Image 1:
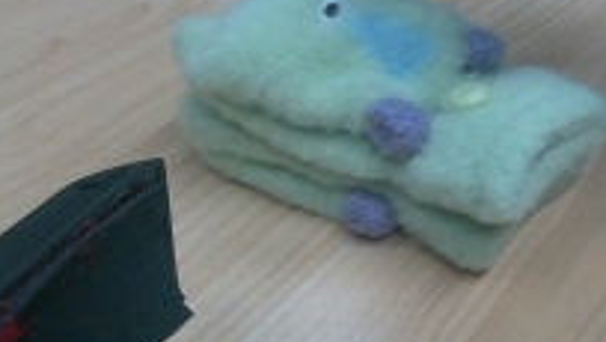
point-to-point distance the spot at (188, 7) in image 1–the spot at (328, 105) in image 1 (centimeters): 16
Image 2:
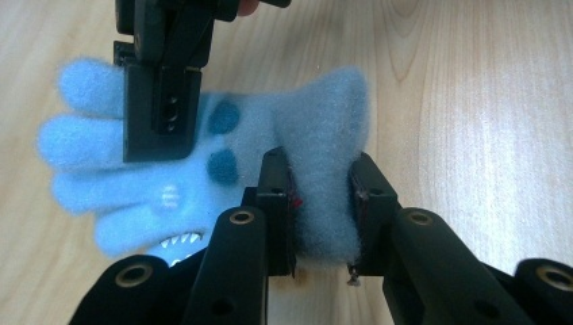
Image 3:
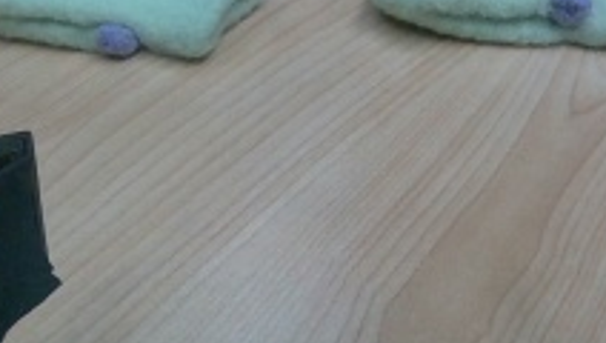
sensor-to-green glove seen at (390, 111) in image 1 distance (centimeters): 16
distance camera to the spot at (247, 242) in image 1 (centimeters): 18
